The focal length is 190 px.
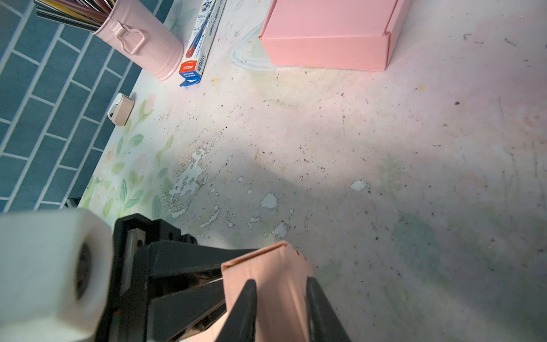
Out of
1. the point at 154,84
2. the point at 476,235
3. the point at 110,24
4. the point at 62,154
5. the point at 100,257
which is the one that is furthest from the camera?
the point at 62,154

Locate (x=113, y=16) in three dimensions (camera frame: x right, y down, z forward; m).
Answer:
(-0.260, -0.240, 0.305)

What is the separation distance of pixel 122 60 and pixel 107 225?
61.6 centimetres

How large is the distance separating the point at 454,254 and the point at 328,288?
104mm

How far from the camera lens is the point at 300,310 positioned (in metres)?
0.086

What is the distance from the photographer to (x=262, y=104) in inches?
10.73

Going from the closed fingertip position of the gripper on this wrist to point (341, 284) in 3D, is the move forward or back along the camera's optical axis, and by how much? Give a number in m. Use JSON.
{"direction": "forward", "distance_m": 0.085}

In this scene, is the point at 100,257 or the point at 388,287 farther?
the point at 388,287

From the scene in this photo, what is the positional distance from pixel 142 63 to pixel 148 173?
7.88 inches

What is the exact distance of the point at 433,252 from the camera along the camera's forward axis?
15.5 cm

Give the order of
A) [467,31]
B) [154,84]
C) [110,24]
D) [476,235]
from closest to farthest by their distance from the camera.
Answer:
1. [476,235]
2. [467,31]
3. [110,24]
4. [154,84]

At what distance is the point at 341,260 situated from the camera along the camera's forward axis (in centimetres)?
18.4

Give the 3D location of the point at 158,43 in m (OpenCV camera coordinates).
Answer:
(-0.225, -0.238, 0.362)

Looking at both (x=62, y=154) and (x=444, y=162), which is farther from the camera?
(x=62, y=154)

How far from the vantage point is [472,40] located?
0.176 meters

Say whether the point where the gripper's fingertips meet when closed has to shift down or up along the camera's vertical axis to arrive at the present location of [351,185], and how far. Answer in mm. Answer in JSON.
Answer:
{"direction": "up", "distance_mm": 44}

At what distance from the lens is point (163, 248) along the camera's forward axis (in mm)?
119

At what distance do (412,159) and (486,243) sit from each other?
0.077 metres

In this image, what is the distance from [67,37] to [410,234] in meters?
0.698

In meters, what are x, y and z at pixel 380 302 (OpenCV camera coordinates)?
(0.086, 0.098, 0.164)

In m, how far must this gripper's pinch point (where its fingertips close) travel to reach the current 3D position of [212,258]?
0.051

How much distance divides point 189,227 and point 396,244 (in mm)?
261

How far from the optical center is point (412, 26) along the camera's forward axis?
0.203 m

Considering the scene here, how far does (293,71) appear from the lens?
0.260 meters

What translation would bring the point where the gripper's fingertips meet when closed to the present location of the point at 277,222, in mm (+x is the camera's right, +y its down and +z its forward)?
(1, -3, 128)

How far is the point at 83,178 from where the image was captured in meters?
0.515

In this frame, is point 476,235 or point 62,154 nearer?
point 476,235
